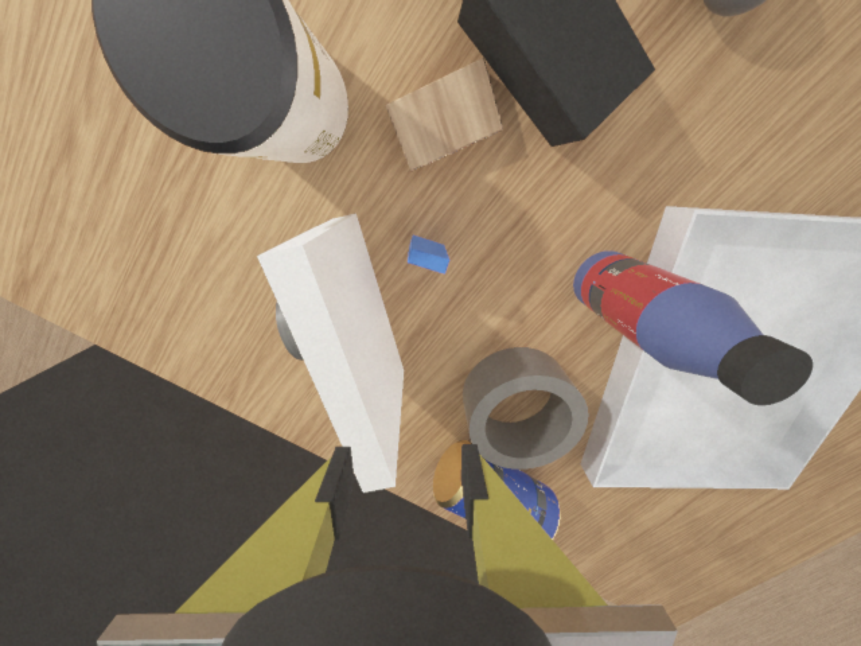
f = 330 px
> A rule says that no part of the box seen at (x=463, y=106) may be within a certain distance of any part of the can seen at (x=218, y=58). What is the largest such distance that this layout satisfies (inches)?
About 1.0 in.
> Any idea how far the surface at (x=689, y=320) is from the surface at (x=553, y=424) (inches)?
About 6.8 in.
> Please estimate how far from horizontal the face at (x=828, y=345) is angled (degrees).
About 0°.
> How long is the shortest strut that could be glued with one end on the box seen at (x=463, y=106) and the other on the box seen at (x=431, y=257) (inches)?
About 1.8 in.
